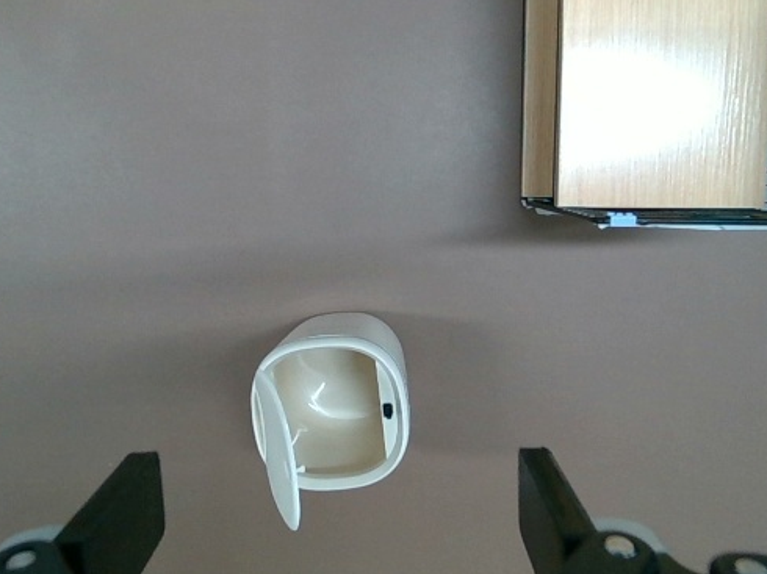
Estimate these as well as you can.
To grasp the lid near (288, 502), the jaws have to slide left.
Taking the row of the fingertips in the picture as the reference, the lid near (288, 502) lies below it.
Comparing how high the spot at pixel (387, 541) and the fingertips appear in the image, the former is lower.
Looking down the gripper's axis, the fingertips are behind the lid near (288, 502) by 0.265 meters.
